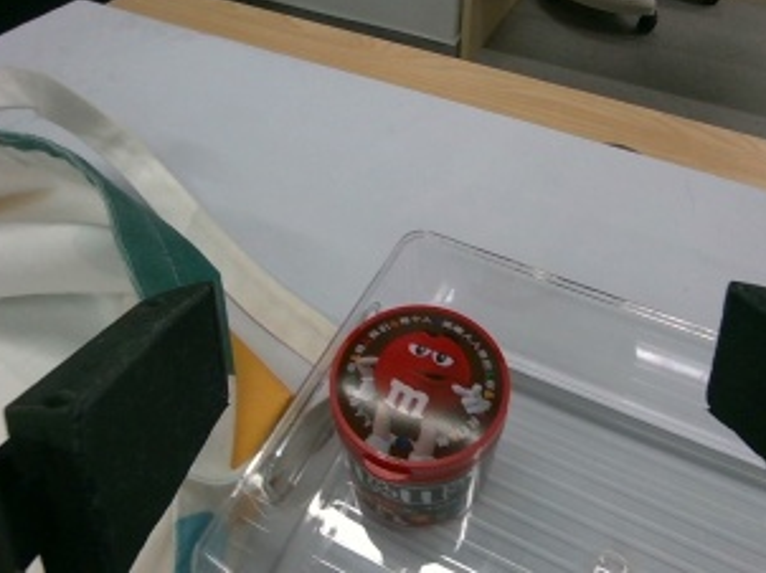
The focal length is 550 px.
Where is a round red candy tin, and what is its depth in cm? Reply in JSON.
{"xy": [419, 371], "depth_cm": 19.5}
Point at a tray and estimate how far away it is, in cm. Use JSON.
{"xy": [627, 490], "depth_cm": 24.8}
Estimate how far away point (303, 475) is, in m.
0.249
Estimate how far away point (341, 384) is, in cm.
19.4
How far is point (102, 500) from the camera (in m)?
0.061
